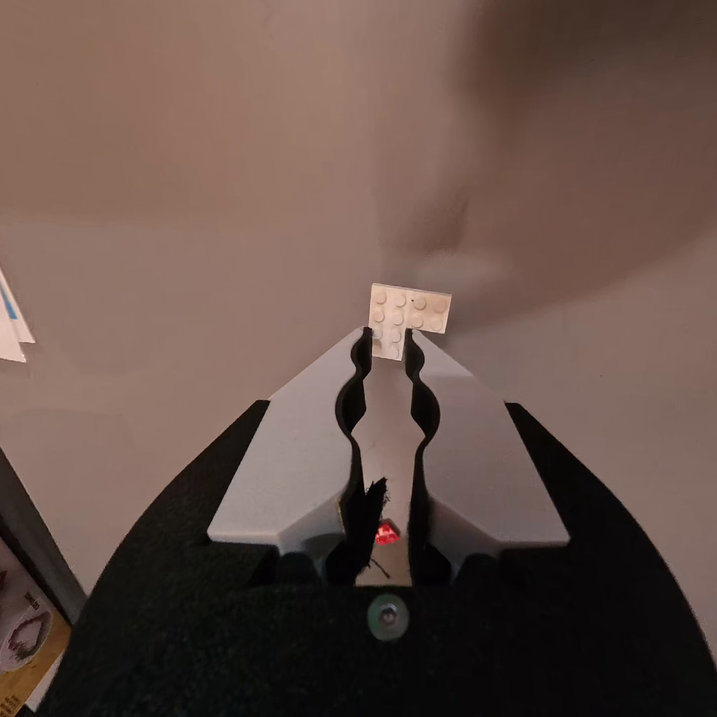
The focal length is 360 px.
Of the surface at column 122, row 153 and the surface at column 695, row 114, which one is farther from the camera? The surface at column 122, row 153, I'd say.
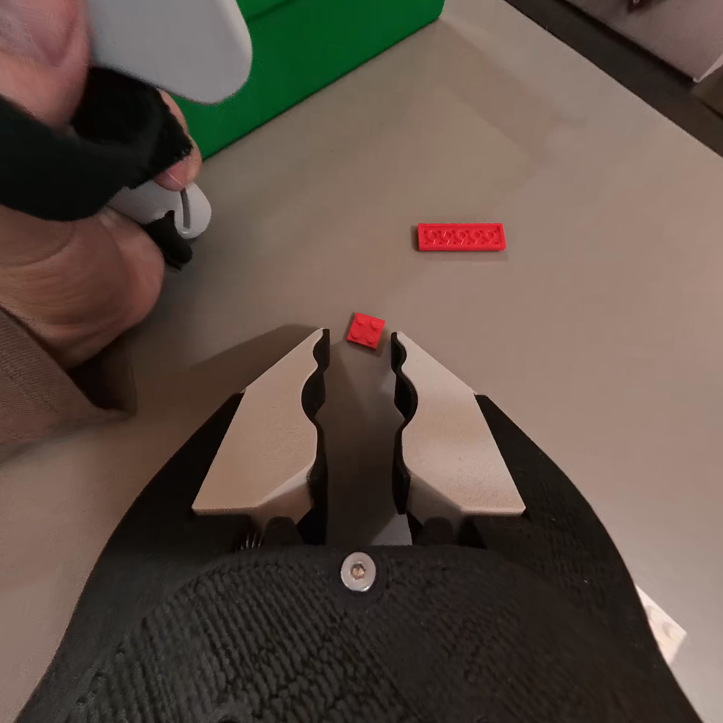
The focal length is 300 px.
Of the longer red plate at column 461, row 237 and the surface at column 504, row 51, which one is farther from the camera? The surface at column 504, row 51, I'd say.
